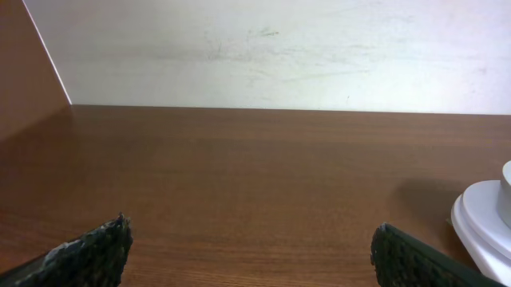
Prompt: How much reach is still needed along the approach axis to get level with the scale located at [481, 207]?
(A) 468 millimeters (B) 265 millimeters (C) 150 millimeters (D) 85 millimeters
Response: C

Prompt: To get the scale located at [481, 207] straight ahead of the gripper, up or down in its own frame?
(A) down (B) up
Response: A

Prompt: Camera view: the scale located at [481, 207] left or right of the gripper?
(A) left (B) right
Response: B

